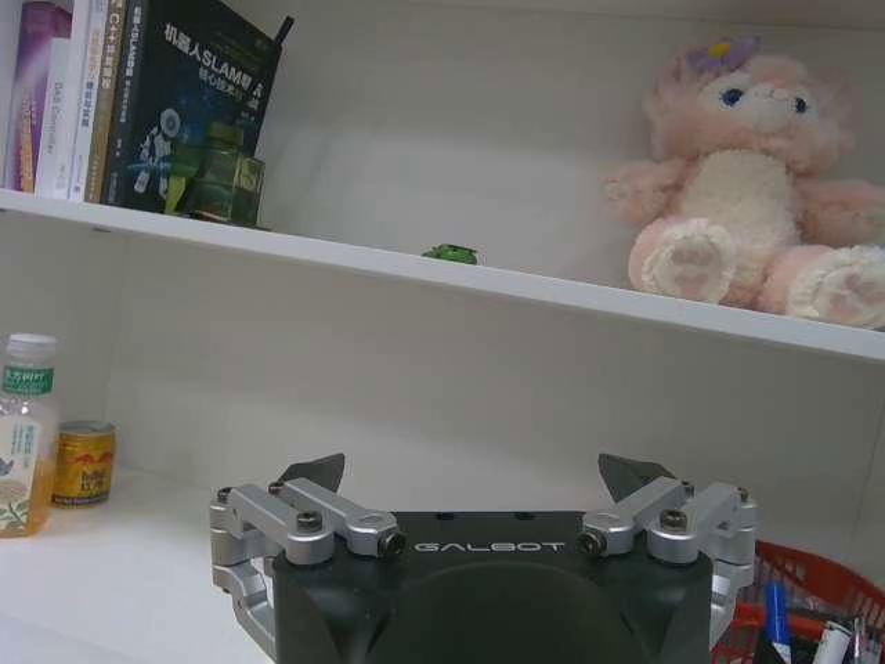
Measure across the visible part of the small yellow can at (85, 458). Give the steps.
Real span ≈ 9.7 cm
Edge pixels: (80, 505), (89, 421)
Span in the image = √((89 - 80)² + (505 - 421)²) = 84 px
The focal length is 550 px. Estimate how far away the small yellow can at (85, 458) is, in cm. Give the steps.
Distance from the camera = focal length · real span / span in the image = 550 · 9.7 / 84 = 63.5 cm
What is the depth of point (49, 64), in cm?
57.0
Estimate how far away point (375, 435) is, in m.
0.697
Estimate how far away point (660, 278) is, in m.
0.410
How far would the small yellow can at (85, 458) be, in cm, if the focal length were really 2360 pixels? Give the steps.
Distance from the camera = focal length · real span / span in the image = 2360 · 9.7 / 84 = 272.5 cm
